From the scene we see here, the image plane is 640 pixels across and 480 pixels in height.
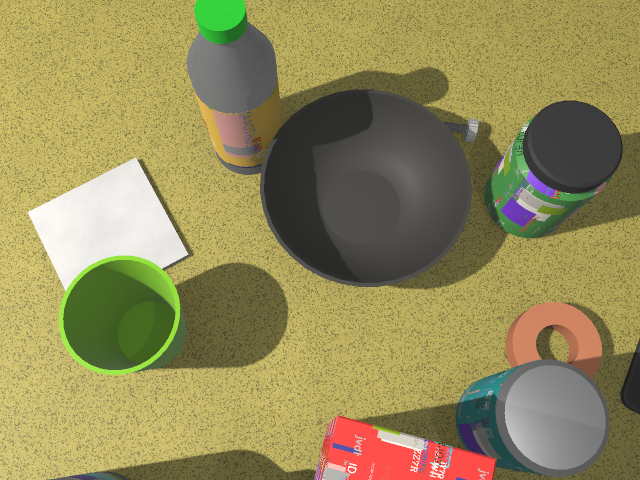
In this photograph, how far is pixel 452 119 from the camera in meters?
0.566

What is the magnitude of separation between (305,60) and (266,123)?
0.428ft

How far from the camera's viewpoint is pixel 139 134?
1.835ft

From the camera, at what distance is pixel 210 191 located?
1.788ft

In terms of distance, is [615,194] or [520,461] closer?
[520,461]

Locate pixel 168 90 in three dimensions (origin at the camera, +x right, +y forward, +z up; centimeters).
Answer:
(-13.2, 57.2, 13.0)

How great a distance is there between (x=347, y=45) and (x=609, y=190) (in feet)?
0.843

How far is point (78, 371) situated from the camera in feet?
1.648

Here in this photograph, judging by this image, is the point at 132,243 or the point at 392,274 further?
the point at 132,243

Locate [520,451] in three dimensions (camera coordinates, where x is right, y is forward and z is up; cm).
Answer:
(11.3, 37.2, -12.0)

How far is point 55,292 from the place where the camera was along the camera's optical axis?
0.520 meters

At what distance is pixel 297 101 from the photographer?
570 mm

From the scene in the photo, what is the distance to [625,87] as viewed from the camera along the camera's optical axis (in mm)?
576

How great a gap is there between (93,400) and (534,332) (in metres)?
0.336

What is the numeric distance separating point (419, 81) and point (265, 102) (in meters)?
0.183

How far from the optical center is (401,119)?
0.525 meters
